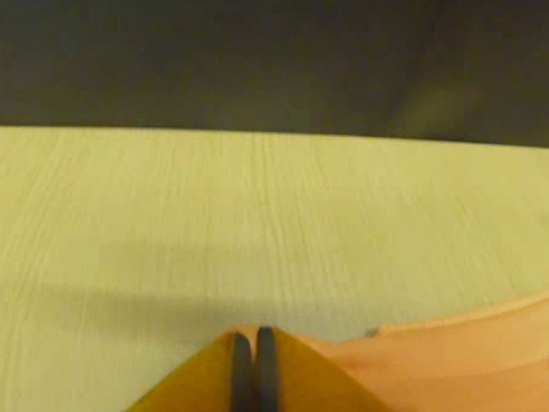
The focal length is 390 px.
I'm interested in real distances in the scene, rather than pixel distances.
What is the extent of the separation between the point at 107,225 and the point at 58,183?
0.057 metres

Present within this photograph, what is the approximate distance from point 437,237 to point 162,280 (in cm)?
17.7

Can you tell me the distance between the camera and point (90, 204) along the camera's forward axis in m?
0.222

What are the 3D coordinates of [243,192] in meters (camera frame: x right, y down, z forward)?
(-0.020, -0.010, 0.251)

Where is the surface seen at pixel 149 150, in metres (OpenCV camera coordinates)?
(-0.090, -0.044, 0.264)

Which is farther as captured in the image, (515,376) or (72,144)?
(72,144)

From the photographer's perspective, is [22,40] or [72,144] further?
[72,144]

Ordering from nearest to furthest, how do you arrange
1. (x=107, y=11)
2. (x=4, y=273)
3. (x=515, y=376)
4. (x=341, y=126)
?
(x=515, y=376), (x=4, y=273), (x=107, y=11), (x=341, y=126)

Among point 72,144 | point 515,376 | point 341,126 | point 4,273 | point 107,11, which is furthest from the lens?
point 341,126

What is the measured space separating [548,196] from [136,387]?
14.08 inches

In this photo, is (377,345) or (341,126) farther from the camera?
(341,126)

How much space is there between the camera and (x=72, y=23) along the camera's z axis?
19.7 cm

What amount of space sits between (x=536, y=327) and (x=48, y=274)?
27.5 cm

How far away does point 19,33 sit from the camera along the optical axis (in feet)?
0.634

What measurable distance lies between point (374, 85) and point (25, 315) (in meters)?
0.282

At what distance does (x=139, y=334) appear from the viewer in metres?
0.169

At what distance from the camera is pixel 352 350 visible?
16.6 cm

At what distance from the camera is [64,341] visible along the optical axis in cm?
15.7

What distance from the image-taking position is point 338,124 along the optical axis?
291mm

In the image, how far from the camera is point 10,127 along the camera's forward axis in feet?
0.839

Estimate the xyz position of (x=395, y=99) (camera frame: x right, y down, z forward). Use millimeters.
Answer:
(96, -92, 278)

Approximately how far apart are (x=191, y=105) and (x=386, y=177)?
157 mm

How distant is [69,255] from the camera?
193 mm
